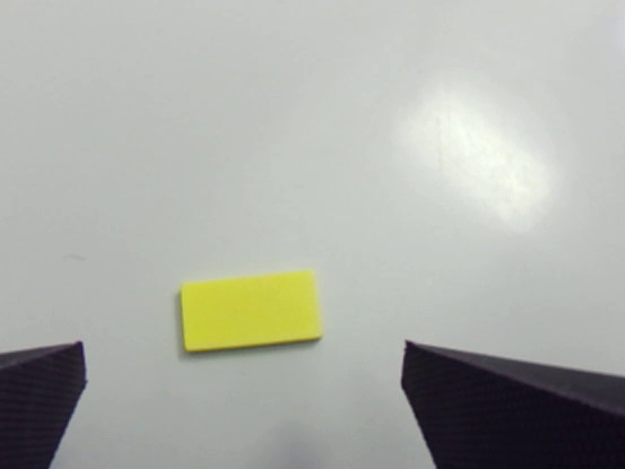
Question: What's the real length of the single yellow brick @ (251, 309), longest dimension?
Answer: 42 mm

Question: For my lab report, what is the width of the single yellow brick @ (251, 309)?
Answer: 22 mm

Question: Tell me the distance from the viewpoint to the single yellow brick @ (251, 309).
Answer: 155 mm

